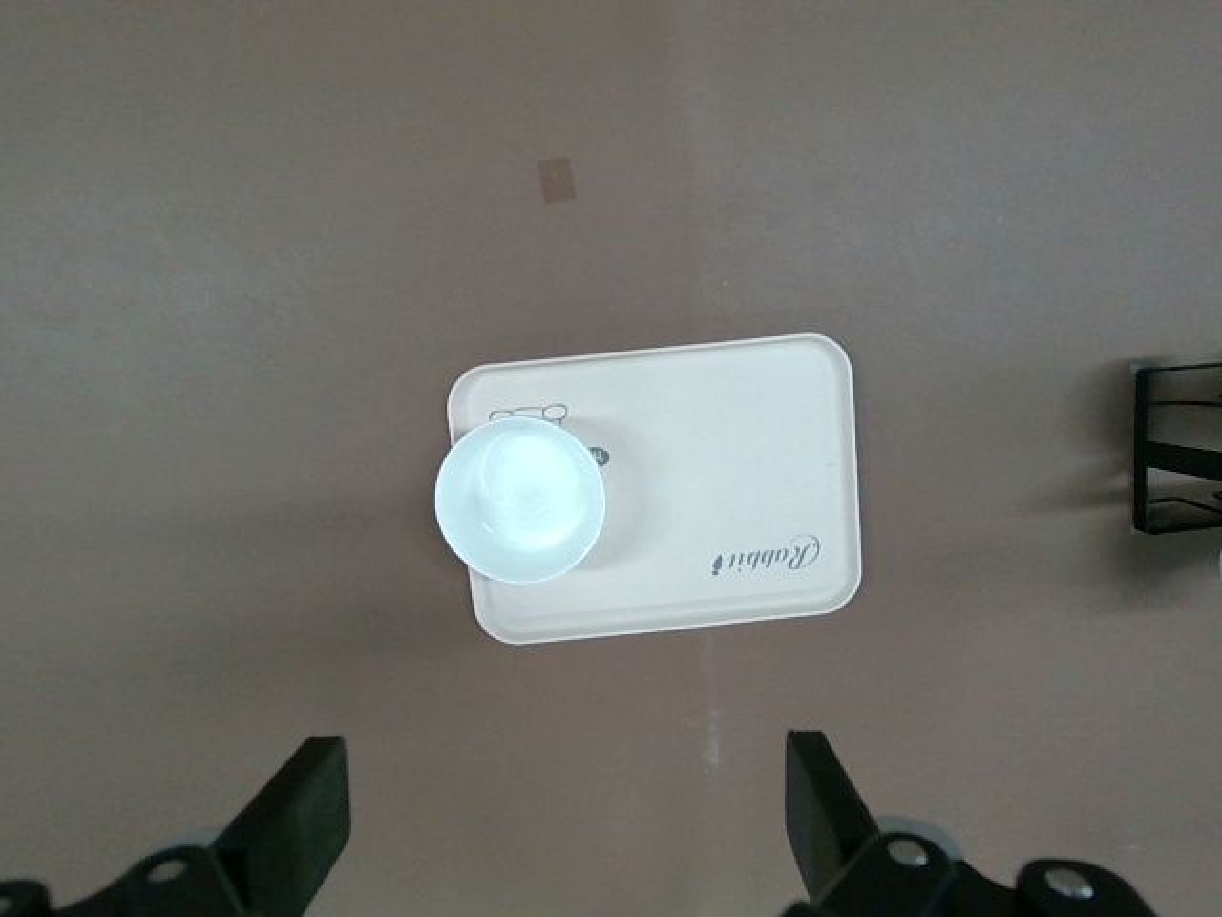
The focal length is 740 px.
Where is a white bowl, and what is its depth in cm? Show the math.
Location: (520, 482)
Edges: (436, 500), (604, 500)
Span in pixels = 604 − 436 = 168 px
True span ≈ 11.9 cm
Depth = focal length × true span / span in pixels = 740 × 11.9 / 168 = 52.4 cm
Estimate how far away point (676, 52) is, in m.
0.527
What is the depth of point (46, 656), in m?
0.589
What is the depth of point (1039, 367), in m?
0.566
